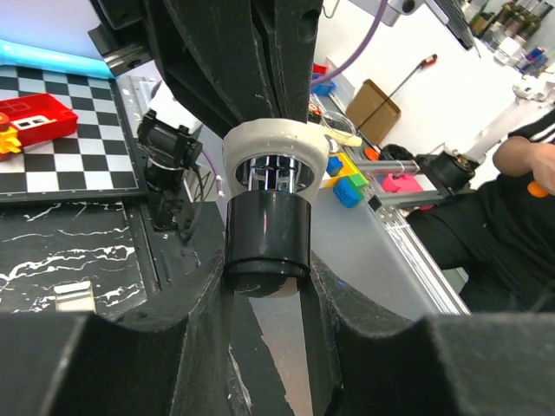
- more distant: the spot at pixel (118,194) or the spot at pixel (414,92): The spot at pixel (414,92).
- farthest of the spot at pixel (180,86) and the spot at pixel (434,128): The spot at pixel (434,128).
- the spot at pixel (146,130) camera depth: 46.1 cm.
